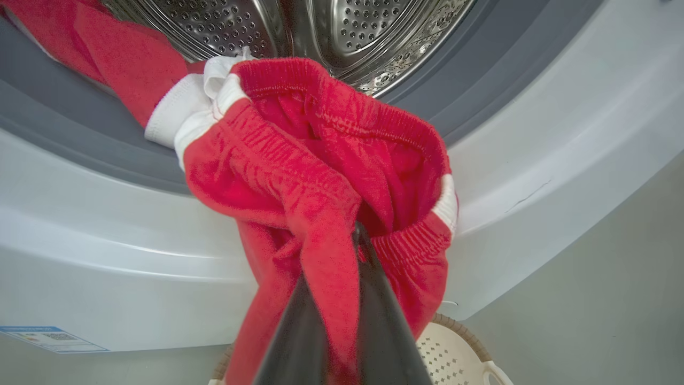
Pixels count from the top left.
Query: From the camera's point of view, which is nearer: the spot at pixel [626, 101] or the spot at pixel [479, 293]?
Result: Going with the spot at pixel [626, 101].
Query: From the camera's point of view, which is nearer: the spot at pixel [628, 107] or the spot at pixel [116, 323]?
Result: Going with the spot at pixel [628, 107].
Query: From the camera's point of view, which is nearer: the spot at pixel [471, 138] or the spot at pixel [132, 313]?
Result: Going with the spot at pixel [471, 138].
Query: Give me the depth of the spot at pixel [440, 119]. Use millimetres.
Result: Estimated at 147 millimetres.
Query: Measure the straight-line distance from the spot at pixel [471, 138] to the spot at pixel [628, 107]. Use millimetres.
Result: roughly 89 millimetres
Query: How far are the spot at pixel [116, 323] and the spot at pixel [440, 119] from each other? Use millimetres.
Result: About 365 millimetres.
